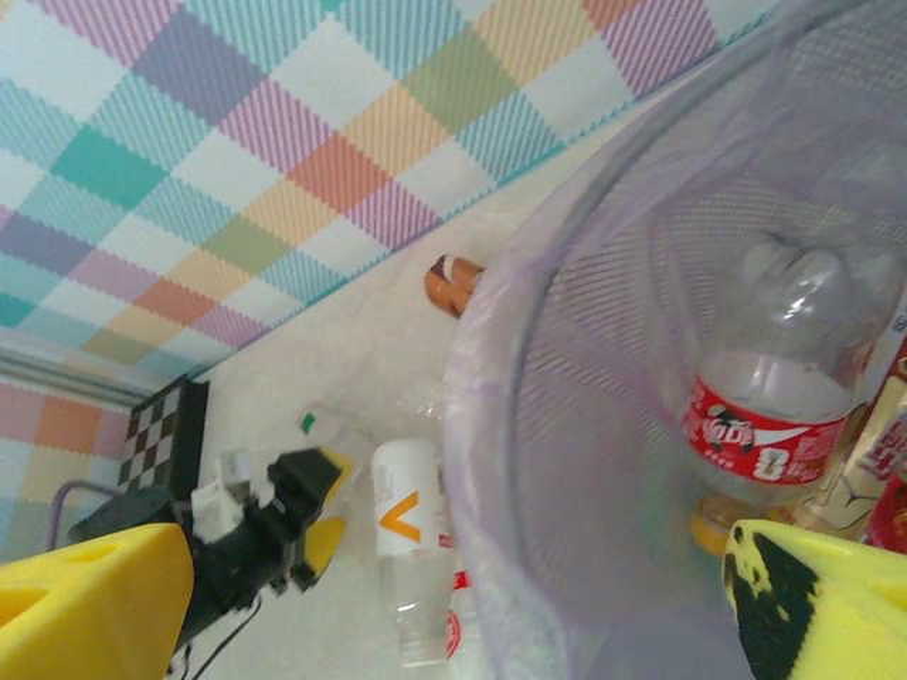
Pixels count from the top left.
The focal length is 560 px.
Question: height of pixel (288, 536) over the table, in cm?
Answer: 13.3 cm

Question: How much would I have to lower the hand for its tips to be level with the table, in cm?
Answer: 35.9 cm

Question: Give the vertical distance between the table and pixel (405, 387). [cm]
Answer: 0.0 cm

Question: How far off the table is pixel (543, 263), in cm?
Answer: 28.6 cm

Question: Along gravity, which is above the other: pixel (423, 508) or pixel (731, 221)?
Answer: pixel (731, 221)

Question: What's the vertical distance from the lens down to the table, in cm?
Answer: 43.8 cm

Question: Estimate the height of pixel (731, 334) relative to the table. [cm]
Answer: 20.1 cm

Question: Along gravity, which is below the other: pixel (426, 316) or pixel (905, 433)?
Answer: pixel (426, 316)

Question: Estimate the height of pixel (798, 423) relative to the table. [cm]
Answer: 18.6 cm

